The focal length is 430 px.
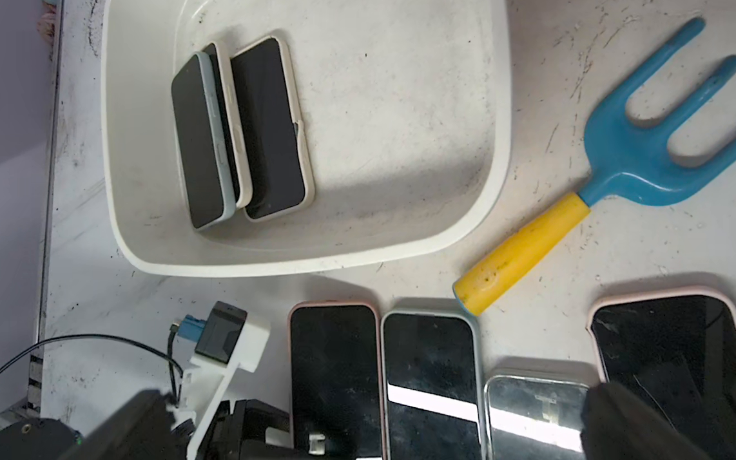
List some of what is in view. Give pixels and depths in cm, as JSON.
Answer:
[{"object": "pink-cased phone", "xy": [335, 360], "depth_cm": 37.2}, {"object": "storage box", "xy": [493, 6], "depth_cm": 22.2}]

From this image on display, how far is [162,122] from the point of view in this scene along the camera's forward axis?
435 mm

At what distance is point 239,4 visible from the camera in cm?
40.6

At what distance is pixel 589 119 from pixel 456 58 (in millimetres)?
101

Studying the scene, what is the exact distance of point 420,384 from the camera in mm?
335

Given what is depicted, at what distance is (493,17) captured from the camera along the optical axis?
0.222 meters

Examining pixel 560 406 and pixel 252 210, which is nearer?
pixel 560 406

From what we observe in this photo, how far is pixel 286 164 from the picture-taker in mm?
378

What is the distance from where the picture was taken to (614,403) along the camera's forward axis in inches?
3.64

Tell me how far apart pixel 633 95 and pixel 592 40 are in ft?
0.140

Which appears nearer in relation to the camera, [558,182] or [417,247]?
[417,247]

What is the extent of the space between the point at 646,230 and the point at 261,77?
32.4 cm

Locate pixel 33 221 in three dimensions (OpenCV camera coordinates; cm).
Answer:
(-48.7, -1.5, 64.3)

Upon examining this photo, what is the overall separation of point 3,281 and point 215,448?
0.504 meters

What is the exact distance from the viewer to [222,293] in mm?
441

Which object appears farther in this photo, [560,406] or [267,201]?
[267,201]

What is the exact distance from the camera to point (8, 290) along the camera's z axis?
2.061 ft

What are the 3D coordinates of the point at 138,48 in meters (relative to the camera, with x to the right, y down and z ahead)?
(-0.225, -0.166, 0.408)
